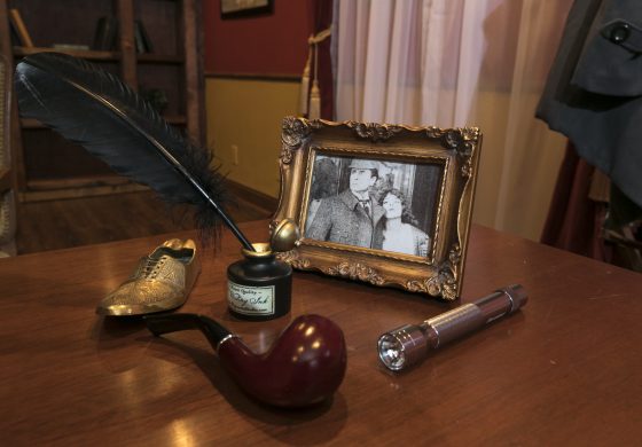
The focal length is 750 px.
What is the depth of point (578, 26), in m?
0.926
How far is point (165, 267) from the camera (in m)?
0.647
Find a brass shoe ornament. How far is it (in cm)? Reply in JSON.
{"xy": [156, 282], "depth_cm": 62.3}
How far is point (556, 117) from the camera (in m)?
0.918
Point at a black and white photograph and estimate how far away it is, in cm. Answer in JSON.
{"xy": [373, 203], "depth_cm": 69.1}
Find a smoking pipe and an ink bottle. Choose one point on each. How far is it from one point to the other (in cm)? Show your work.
Smoking pipe: at (278, 367), depth ≈ 48.8 cm
Ink bottle: at (259, 285), depth ≈ 59.8 cm
Offset in the image plane ≈ 4.9 cm
Depth offset = 59.8 - 48.8 = 11.0 cm
Straight-line distance = √(offset in the image plane² + depth offset²) = √(4.9² + 11.0²) = 12.0 cm
